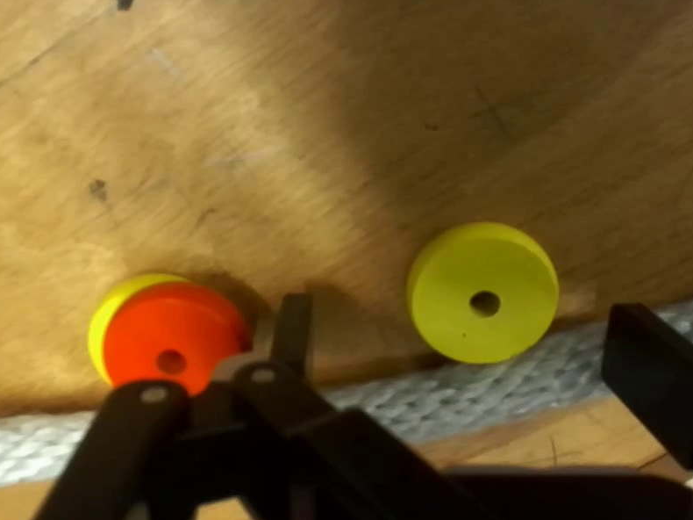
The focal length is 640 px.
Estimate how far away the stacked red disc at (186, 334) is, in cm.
16.9
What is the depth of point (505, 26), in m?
0.143
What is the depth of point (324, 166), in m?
0.157
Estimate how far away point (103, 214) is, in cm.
16.4
